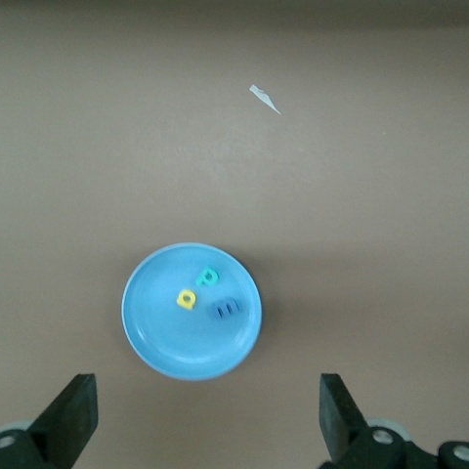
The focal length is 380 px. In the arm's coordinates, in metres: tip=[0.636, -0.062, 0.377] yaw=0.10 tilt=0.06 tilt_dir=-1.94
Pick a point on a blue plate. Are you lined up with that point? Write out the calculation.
Blue plate: at (198, 342)
Spot straight below the gripper: (233, 244)
Gap right in the image ~ -0.055 m
Gap up in the image ~ -0.144 m
Image right, in the arm's axes = (cos(yaw), sin(yaw)) = (cos(0.10), sin(0.10)) = (0.995, 0.100)
Image up, in the arm's axes = (-sin(yaw), cos(yaw)) = (-0.100, 0.995)
Move = gap right * image right + gap up * image up = -0.055 * (0.995, 0.100) + (-0.144) * (-0.100, 0.995) = (-0.040, -0.149) m
Target = tip + move = (0.636, -0.062) + (-0.040, -0.149) = (0.596, -0.211) m
Length of the move = sqrt((-0.040)**2 + (-0.149)**2) = 0.154 m
Lined up (within 0.02 m)? 0.154 >= 0.02, so no
